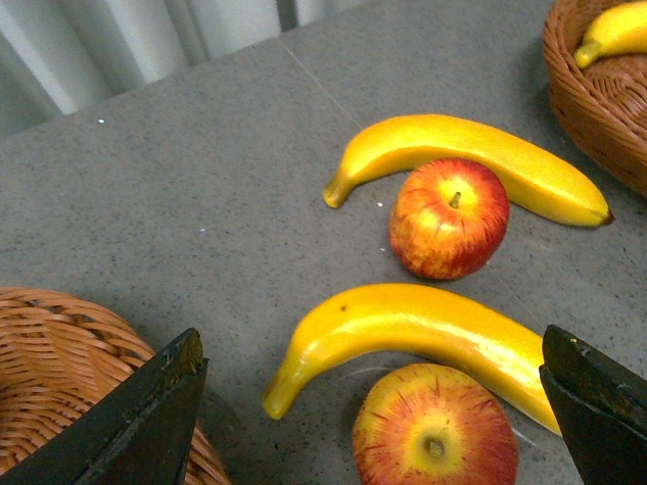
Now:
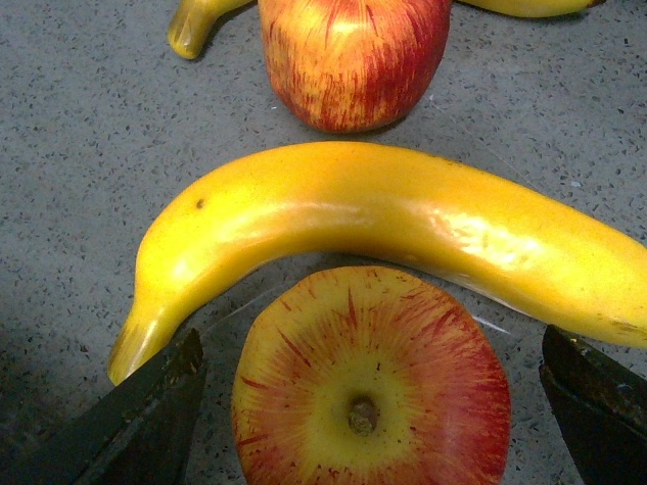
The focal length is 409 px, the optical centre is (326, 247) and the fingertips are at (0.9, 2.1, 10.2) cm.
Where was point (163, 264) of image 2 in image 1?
[311, 339]
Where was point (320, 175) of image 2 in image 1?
[419, 306]
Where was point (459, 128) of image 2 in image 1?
[504, 286]
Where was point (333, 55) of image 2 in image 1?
[438, 241]
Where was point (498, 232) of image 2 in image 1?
[522, 362]
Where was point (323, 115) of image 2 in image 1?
[421, 267]
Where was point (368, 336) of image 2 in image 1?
[444, 403]
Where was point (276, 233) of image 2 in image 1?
[385, 335]
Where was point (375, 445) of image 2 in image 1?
[441, 464]
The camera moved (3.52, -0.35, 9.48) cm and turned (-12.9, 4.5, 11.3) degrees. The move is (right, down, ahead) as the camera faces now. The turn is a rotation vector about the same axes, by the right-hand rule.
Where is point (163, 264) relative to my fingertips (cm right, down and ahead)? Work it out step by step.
Match in image 1: (311, 339)
Lens distortion: small
With the camera's turn undone = (311, 339) rotated by (12.9, -4.5, -11.3) degrees = (289, 250)
Shift in x = 289 - 163 = 126 px
Pixels from centre = 289 - 326 = -37 px
Depth = (focal length · move right - pixels from centre · move ahead) / shift = (409 · 3.52 - (-37) · 9.48) / 126 = (1439.68 - (-350.76)) / 126 = 1790.44 / 126 = 14.2 cm
Right of the camera = (x - centre x) · depth / focal length = (163 - 326) · 14.2 / 409 = -5.7 cm
Down from the camera = (y - centre y) · depth / focal length = (264 - 247) · 14.2 / 409 = 0.6 cm
Offset = (right, down, depth) - fingertips = (-5.7, 0.6, 14.2) - (0.9, 2.1, 10.2) = (-6.6, -1.5, 4.0) cm
Would the fingertips close on that exact spot? no
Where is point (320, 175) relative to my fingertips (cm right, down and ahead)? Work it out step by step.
Match in image 1: (419, 306)
Lens distortion: small
With the camera's turn undone = (419, 306) rotated by (12.9, -4.5, -11.3) degrees = (386, 198)
Shift in x = 386 - 320 = 66 px
Pixels from centre = 386 - 326 = 60 px
Depth = (focal length · move right - pixels from centre · move ahead) / shift = (409 · 3.52 - 60 · 9.48) / 66 = (1439.68 - 568.8) / 66 = 870.88 / 66 = 13.2 cm
Right of the camera = (x - centre x) · depth / focal length = (320 - 326) · 13.2 / 409 = -0.2 cm
Down from the camera = (y - centre y) · depth / focal length = (175 - 247) · 13.2 / 409 = -2.3 cm
Offset = (right, down, depth) - fingertips = (-0.2, -2.3, 13.2) - (0.9, 2.1, 10.2) = (-1.1, -4.4, 3.0) cm
Would the fingertips close on that exact spot? no
